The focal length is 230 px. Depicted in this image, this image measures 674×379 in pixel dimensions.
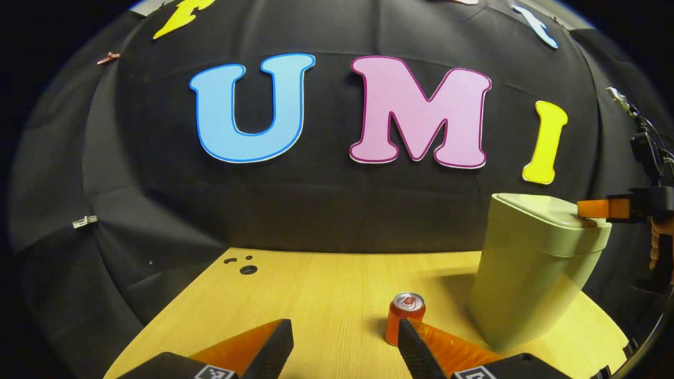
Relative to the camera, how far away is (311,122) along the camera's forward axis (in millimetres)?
524

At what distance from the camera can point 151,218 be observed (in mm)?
571

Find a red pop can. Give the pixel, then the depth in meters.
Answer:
[406, 309], 0.294 meters

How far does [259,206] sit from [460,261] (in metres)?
0.614

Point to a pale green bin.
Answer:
[540,272]

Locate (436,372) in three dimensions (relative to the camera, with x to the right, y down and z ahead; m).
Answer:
(0.045, 0.090, 0.063)

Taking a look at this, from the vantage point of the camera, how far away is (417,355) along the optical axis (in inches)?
3.40

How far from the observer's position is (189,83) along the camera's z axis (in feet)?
1.563

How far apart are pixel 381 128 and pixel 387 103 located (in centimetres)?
7.1

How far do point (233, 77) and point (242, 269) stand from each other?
59.0cm

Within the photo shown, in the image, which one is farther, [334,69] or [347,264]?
[347,264]

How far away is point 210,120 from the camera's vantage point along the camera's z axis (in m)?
0.509

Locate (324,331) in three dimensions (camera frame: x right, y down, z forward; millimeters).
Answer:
(-27, 304, 357)

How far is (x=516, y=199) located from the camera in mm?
286

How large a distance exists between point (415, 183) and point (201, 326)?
0.633 meters

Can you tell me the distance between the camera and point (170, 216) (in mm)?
597

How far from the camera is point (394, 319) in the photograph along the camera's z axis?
0.990 feet

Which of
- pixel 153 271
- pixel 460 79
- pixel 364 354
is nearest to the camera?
pixel 364 354

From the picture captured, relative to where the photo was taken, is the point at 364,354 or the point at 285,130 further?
the point at 285,130

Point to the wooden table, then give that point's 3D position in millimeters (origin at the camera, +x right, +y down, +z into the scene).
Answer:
(316, 293), at (-50, 271, 478)
